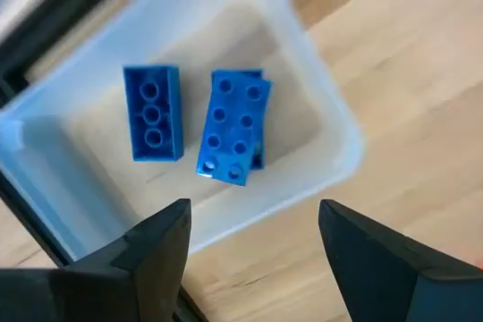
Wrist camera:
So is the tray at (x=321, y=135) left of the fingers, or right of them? right
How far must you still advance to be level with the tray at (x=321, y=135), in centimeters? ~10.5 centimeters
